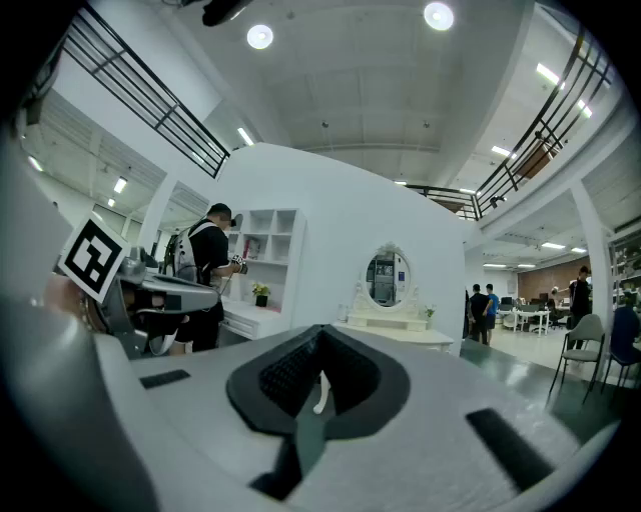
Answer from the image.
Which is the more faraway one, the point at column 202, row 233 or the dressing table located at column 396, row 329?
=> The dressing table located at column 396, row 329.
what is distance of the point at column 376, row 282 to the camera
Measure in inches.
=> About 58.4 in.
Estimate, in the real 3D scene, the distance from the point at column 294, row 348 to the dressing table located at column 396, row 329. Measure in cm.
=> About 148.7 cm.
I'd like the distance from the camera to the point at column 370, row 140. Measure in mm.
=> About 4372 mm.
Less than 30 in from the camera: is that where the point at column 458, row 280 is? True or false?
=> False.
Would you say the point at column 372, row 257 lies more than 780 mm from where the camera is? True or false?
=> True.
